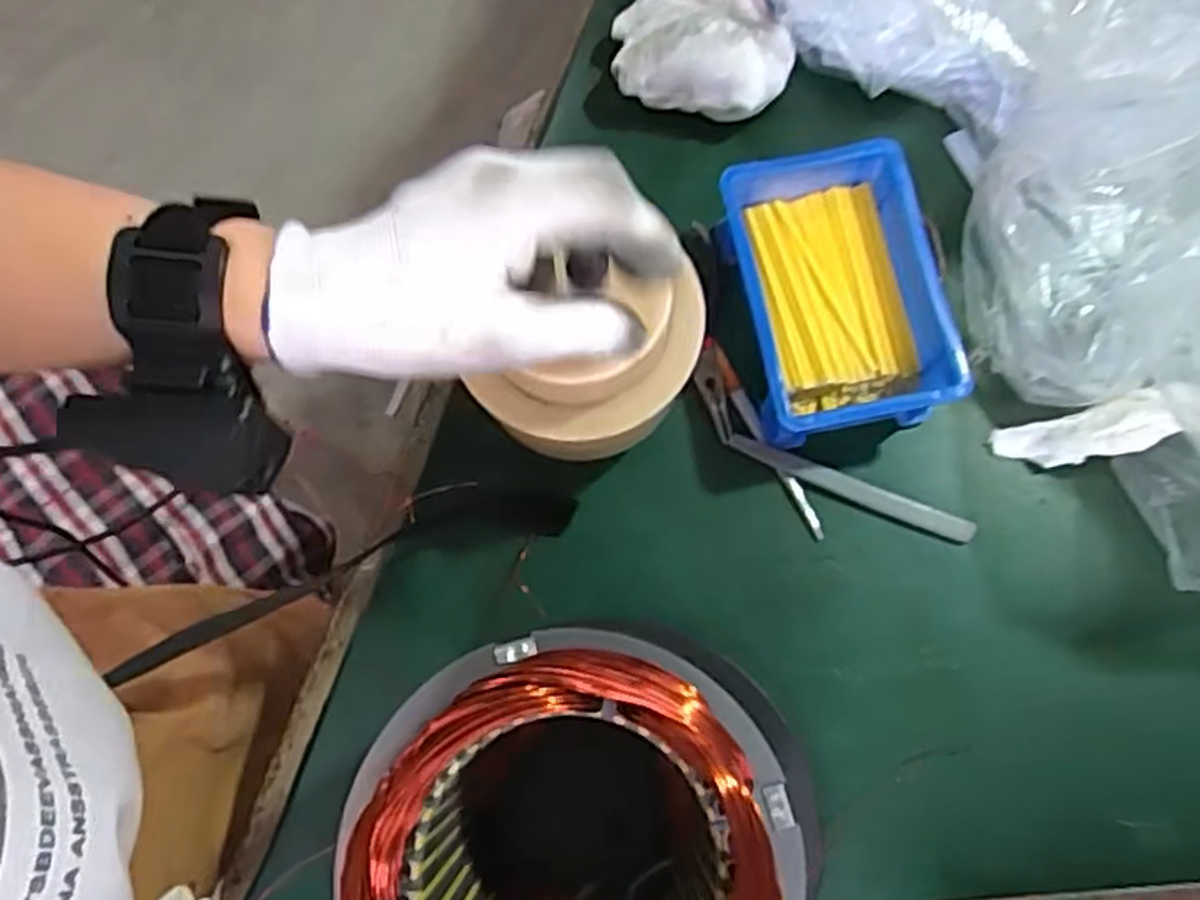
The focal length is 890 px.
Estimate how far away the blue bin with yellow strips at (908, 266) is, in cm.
47.3
